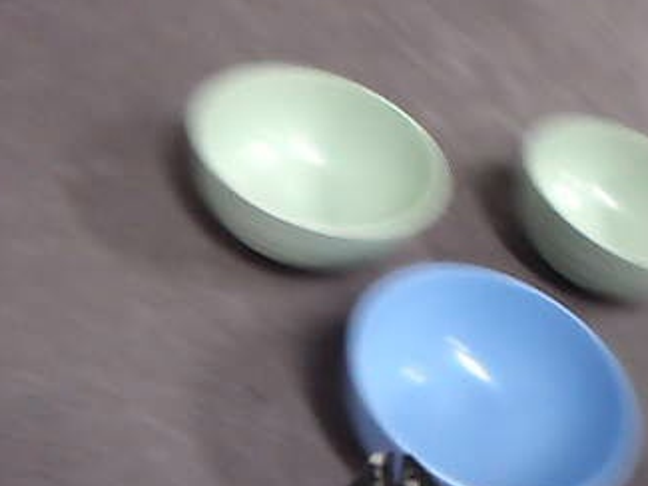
**Need to know if the spot at column 609, row 134 is further from the camera than the spot at column 202, row 287.
a. Yes
b. No**
a

**Of the two, the spot at column 399, row 249 and the spot at column 489, row 469, which is closest to the camera?
a. the spot at column 399, row 249
b. the spot at column 489, row 469**
b

**Verify: the spot at column 347, row 417 has smaller depth from the camera than the spot at column 136, row 192.
a. Yes
b. No**
a

**Does the blue bowl at pixel column 493, row 387 fall at a range of less than 0.2 m from the camera?
a. Yes
b. No**
b

